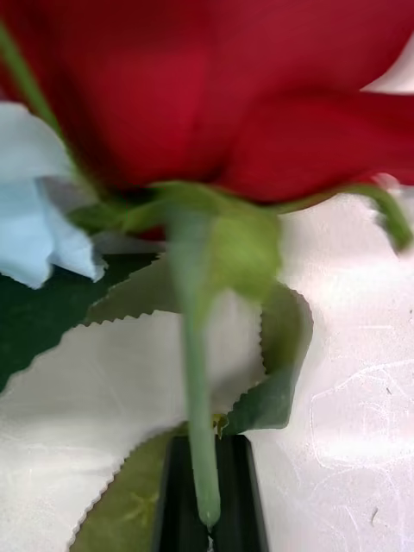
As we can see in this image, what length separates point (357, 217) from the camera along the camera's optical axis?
10.1 cm

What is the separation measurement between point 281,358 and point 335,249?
1.47 inches

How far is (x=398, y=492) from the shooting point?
0.110 m

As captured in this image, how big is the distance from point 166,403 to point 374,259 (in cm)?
8.0

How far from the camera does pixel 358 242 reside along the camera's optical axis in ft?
0.332

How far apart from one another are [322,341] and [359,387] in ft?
0.062

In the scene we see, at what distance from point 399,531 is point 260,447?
54 millimetres

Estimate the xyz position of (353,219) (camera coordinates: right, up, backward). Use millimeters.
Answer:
(45, 17, -101)

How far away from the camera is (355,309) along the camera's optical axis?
0.340 ft

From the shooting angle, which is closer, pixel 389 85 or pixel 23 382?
pixel 389 85

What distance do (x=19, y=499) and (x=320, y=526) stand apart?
0.105 meters

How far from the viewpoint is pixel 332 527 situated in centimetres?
11.3

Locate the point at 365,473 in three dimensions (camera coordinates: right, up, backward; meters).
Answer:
(0.053, -0.064, -0.110)

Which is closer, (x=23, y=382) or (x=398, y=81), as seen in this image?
(x=398, y=81)

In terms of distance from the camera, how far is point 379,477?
11.0 cm

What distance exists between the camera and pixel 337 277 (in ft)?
0.337

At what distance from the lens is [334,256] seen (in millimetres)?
102

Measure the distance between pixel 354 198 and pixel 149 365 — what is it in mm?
82

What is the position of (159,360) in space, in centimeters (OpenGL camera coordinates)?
(-1.4, -2.7, -11.0)

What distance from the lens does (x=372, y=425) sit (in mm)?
108
